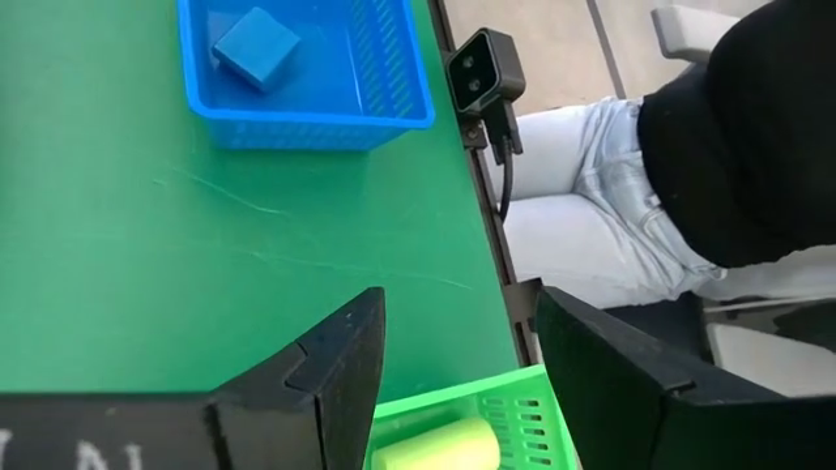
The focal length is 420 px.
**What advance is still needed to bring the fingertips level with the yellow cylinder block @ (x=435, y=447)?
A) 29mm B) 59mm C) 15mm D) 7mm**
B

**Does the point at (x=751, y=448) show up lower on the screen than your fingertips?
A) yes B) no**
A

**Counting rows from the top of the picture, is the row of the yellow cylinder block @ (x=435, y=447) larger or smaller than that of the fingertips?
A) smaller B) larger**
B

